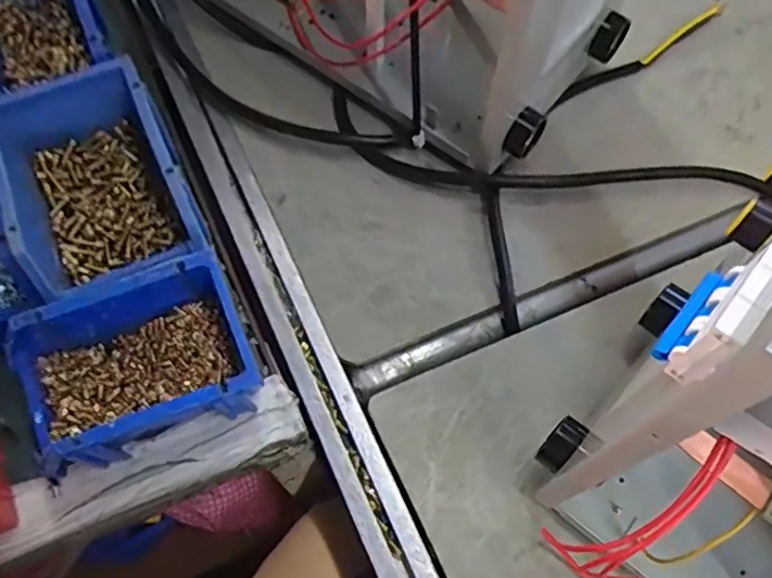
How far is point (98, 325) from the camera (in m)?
0.39
